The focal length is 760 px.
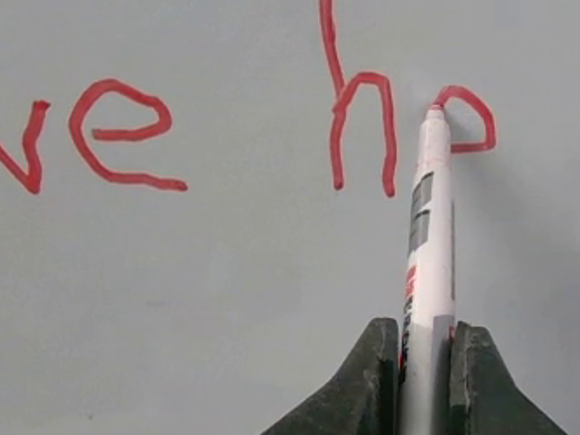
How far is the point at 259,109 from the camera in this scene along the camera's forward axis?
0.680 ft

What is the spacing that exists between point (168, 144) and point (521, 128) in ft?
0.312

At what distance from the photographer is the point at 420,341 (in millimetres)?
133

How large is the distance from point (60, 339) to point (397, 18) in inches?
5.70

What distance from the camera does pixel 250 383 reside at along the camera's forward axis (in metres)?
0.259

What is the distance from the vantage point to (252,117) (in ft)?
0.686

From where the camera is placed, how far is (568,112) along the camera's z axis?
0.650 feet

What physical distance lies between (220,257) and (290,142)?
0.044 meters

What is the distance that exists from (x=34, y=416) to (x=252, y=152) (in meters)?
0.125

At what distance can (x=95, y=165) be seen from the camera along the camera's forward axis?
22.1 cm

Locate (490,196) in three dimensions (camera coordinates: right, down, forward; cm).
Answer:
(5.8, -0.6, 21.4)

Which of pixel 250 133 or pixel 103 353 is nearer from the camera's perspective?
pixel 250 133

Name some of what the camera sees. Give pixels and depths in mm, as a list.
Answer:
- white marker (420, 339): 133 mm

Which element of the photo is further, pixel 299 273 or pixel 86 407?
pixel 86 407

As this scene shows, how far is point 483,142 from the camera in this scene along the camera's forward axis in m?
0.206

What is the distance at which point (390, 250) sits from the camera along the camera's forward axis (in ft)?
0.745

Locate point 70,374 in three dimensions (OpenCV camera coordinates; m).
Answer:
(-0.068, 0.051, 0.262)

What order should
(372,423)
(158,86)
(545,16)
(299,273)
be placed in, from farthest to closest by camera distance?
(299,273) → (158,86) → (545,16) → (372,423)
